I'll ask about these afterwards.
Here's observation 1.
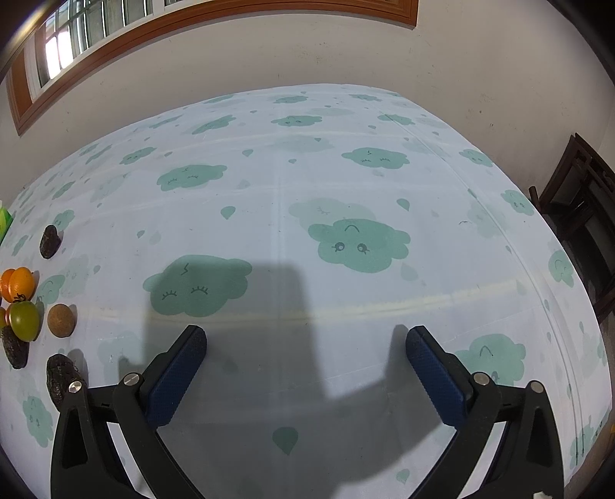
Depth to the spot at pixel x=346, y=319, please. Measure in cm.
11.8 cm or so.

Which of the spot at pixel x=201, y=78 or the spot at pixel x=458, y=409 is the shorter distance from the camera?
the spot at pixel x=458, y=409

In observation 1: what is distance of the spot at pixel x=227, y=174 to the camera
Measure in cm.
I'd estimate 19.8 cm.

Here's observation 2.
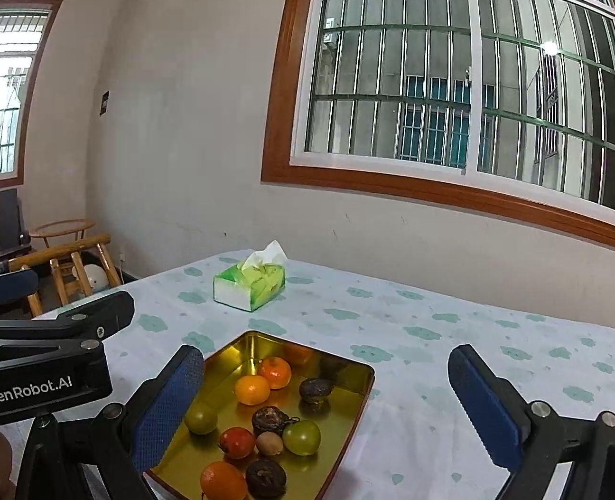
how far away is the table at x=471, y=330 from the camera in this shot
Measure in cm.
The table at x=471, y=330 sits about 49.9 cm away.

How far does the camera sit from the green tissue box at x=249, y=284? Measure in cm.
Its depth is about 52.7 cm.

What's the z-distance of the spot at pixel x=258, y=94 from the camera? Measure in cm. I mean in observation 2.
108.9 cm.

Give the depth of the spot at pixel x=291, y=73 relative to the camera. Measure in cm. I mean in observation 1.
51.8 cm from the camera.

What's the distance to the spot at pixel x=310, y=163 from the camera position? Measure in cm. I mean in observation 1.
Close to 20.5 cm.

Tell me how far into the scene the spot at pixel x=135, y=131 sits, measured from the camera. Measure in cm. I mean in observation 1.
I'd say 32.4 cm.

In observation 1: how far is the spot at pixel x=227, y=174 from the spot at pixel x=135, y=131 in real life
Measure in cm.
Best guess: 34.2 cm.

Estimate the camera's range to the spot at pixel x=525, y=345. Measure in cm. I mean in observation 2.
About 43.3 cm from the camera.

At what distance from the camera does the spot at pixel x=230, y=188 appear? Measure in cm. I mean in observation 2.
It's about 122.8 cm away.

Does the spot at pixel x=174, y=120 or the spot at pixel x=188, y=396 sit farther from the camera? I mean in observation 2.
Probably the spot at pixel x=174, y=120.

